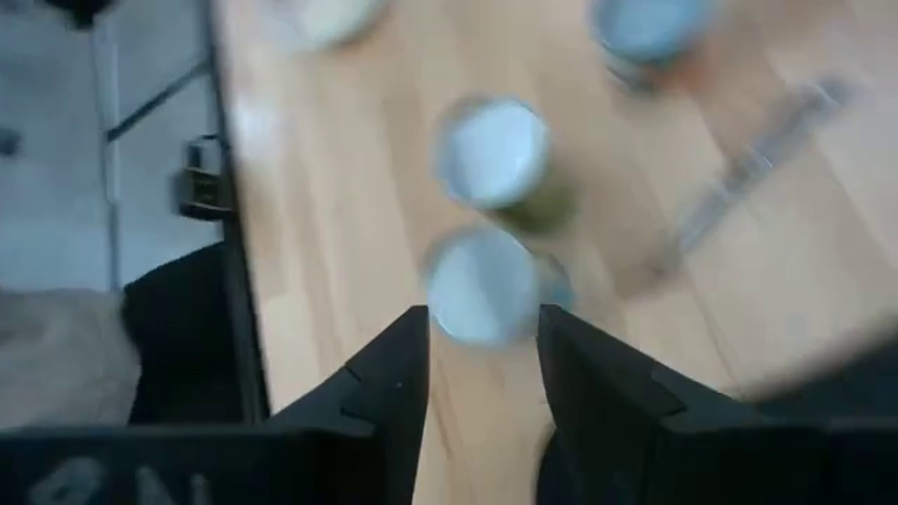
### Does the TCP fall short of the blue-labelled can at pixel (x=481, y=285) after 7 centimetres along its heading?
Yes

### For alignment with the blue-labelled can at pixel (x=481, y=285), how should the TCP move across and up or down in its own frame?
Right by 10 millimetres; down by 49 millimetres

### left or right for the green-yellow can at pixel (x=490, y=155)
Right

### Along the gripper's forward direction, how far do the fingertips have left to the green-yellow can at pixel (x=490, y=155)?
170 millimetres

